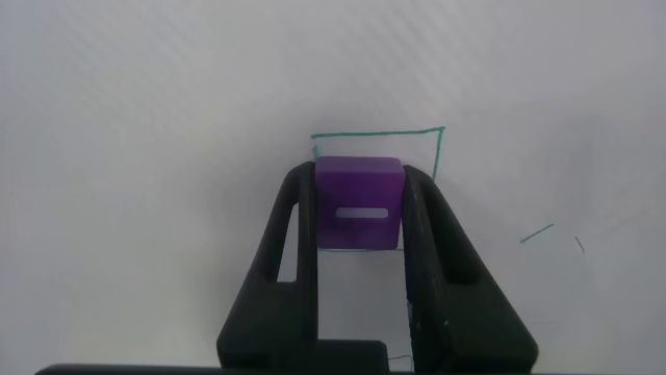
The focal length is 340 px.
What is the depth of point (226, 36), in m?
0.11
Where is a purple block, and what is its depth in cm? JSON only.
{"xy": [359, 182], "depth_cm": 11.4}
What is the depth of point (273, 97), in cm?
11.6
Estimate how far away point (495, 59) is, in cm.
10.9
